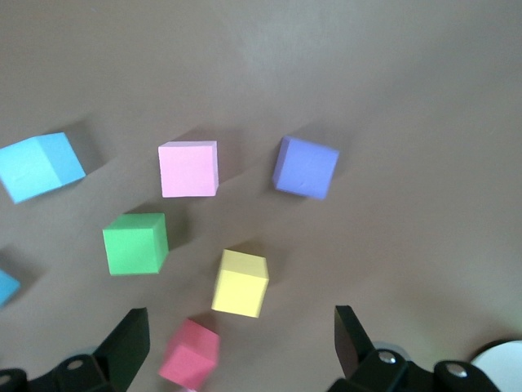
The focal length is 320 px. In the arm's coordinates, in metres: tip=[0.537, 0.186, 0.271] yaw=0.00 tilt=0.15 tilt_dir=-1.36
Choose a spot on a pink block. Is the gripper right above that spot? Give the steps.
Pink block: pixel (188, 162)
Going straight down, the gripper lands at: (246, 187)
Offset right in the image ~ -0.065 m
Offset up in the image ~ 0.045 m
Image right, in the arm's axes = (cos(yaw), sin(yaw)) = (cos(0.00), sin(0.00)) = (1.000, 0.000)
Image up, in the arm's axes = (-sin(yaw), cos(yaw)) = (0.000, 1.000)
Move = offset right * image right + offset up * image up = -0.065 * (1.000, 0.000) + 0.045 * (0.000, 1.000) = (-0.065, 0.045) m
Target = tip + move = (0.537, 0.186) + (-0.065, 0.045) = (0.472, 0.231) m
Distance to move = sqrt((-0.065)**2 + 0.045**2) = 0.079 m
Lined up (within 0.02 m)? 0.079 >= 0.02, so no
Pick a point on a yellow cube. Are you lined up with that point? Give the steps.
Yellow cube: pixel (241, 282)
Going straight down, the gripper lands at: (246, 187)
Offset right in the image ~ -0.008 m
Offset up in the image ~ -0.110 m
Image right, in the arm's axes = (cos(yaw), sin(yaw)) = (cos(0.00), sin(0.00)) = (1.000, 0.000)
Image up, in the arm's axes = (-sin(yaw), cos(yaw)) = (0.000, 1.000)
Move = offset right * image right + offset up * image up = -0.008 * (1.000, 0.000) + (-0.110) * (0.000, 1.000) = (-0.008, -0.110) m
Target = tip + move = (0.537, 0.186) + (-0.008, -0.110) = (0.529, 0.076) m
Distance to move = sqrt((-0.008)**2 + (-0.110)**2) = 0.110 m
Lined up (within 0.02 m)? 0.110 >= 0.02, so no
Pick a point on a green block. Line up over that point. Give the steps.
Green block: pixel (136, 245)
Going straight down, the gripper lands at: (246, 187)
Offset right in the image ~ -0.134 m
Offset up in the image ~ -0.054 m
Image right, in the arm's axes = (cos(yaw), sin(yaw)) = (cos(0.00), sin(0.00)) = (1.000, 0.000)
Image up, in the arm's axes = (-sin(yaw), cos(yaw)) = (0.000, 1.000)
Move = offset right * image right + offset up * image up = -0.134 * (1.000, 0.000) + (-0.054) * (0.000, 1.000) = (-0.134, -0.054) m
Target = tip + move = (0.537, 0.186) + (-0.134, -0.054) = (0.403, 0.132) m
Distance to move = sqrt((-0.134)**2 + (-0.054)**2) = 0.144 m
Lined up to begin with (within 0.02 m)? 0.144 >= 0.02, so no
